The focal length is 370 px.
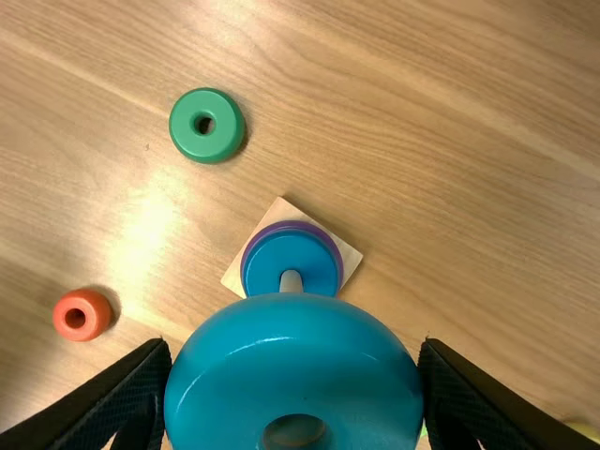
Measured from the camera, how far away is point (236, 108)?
282mm

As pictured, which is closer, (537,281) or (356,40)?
(356,40)

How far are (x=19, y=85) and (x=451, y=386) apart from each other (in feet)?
1.211

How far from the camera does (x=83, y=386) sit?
0.067m

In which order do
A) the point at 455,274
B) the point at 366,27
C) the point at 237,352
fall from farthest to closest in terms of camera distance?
1. the point at 455,274
2. the point at 366,27
3. the point at 237,352

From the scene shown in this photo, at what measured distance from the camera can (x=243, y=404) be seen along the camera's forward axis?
3.04 inches

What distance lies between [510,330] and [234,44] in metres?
0.336

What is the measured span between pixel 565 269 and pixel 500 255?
5.9cm

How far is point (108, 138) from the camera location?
29.8 cm

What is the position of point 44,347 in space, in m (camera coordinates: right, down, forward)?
(-0.219, 0.106, 0.316)

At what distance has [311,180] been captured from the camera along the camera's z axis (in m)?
0.302

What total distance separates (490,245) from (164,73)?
0.306 m

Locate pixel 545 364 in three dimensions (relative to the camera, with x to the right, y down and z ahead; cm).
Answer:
(22.2, 12.2, 31.8)

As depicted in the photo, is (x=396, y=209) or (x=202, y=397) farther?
(x=396, y=209)

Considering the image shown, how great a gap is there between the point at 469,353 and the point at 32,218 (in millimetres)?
394

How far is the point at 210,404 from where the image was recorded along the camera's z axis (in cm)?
7.7

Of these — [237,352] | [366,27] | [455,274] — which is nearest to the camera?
[237,352]

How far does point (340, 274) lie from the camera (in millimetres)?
268

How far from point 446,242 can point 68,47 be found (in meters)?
0.349

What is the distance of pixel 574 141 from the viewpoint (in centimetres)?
29.8

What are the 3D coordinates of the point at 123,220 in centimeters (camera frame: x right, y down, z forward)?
(-14.4, -0.5, 30.5)

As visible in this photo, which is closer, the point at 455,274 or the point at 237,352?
the point at 237,352

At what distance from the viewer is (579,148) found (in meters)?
0.299
